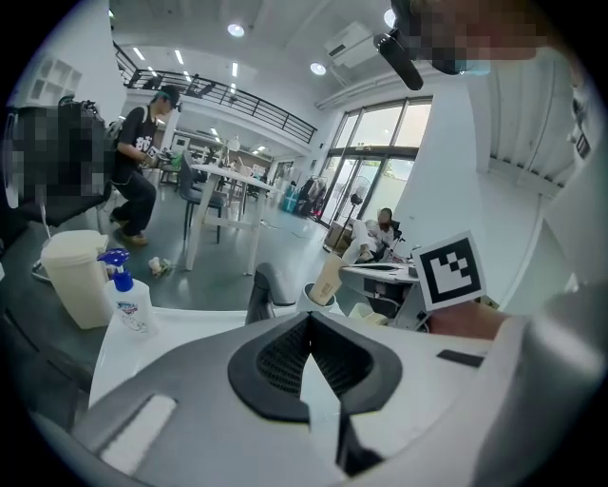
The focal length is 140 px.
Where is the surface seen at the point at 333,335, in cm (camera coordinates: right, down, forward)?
(1.8, 5.9, 8.1)

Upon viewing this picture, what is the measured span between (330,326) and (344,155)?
4949mm

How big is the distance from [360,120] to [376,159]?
1.898 meters

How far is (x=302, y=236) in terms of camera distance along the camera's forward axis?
276.4cm

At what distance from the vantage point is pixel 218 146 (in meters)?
4.922

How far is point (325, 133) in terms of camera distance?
4.615 meters

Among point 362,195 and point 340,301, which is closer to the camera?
point 340,301

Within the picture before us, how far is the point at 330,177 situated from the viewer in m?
4.528

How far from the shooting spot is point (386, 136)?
2.945 metres

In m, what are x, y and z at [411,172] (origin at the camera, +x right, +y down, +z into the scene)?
(2.013, -1.326, 2.228)

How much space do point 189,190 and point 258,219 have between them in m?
0.798

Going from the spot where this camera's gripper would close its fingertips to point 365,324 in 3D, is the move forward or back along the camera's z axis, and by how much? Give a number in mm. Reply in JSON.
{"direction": "back", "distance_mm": 27}

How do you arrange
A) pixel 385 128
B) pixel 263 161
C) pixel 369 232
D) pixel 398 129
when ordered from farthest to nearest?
pixel 263 161
pixel 385 128
pixel 398 129
pixel 369 232

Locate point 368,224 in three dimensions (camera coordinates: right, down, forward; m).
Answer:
(0.924, -0.270, 2.041)

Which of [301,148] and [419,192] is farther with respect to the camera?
[301,148]

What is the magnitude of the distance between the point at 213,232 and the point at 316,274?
1314 millimetres

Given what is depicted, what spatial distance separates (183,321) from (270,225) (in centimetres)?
244.6

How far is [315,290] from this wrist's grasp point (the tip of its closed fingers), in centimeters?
16.4

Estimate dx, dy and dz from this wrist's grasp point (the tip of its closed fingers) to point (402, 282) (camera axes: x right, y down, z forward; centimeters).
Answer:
(10.1, -0.8, 3.3)

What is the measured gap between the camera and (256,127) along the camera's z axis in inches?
161.75

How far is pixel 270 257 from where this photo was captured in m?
1.570

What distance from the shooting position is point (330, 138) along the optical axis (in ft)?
14.683

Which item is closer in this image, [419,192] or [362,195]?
[419,192]

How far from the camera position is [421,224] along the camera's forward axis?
81.16 inches

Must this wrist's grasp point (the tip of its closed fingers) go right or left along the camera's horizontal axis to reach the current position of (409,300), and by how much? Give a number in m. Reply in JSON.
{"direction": "right", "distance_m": 0.112}

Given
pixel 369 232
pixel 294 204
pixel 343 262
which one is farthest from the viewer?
pixel 294 204

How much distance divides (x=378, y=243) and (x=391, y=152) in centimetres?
255.7
